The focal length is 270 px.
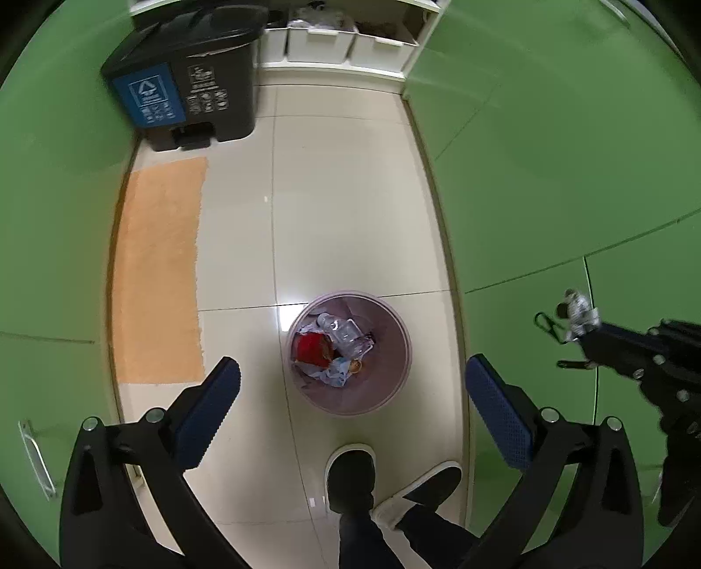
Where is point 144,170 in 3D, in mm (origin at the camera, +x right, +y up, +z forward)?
(-622, 343, 586)

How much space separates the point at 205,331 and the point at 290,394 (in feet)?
0.81

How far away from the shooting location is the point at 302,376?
0.52 meters

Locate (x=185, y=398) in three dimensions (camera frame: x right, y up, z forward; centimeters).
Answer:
(-5.7, -4.0, 7.4)

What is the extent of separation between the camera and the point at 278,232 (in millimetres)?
644

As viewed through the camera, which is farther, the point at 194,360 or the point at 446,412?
the point at 446,412

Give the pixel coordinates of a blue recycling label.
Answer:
(151, 96)

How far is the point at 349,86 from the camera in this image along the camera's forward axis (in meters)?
0.80

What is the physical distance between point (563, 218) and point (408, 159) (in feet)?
1.81

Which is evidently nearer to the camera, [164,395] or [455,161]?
[164,395]

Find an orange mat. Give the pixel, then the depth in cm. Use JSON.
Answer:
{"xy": [160, 272], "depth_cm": 55.6}

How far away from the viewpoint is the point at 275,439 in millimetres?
545

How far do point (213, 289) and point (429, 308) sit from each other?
54.9 centimetres

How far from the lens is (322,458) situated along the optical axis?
0.56 meters

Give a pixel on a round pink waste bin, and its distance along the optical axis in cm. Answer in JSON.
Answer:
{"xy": [396, 324], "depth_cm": 45.0}

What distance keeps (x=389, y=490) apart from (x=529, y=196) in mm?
781

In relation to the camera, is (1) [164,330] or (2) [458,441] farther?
(2) [458,441]

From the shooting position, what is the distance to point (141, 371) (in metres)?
0.50

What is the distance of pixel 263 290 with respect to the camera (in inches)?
24.03

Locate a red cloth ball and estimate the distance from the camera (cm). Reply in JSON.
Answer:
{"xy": [311, 347], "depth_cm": 51.1}

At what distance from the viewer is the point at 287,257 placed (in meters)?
0.64
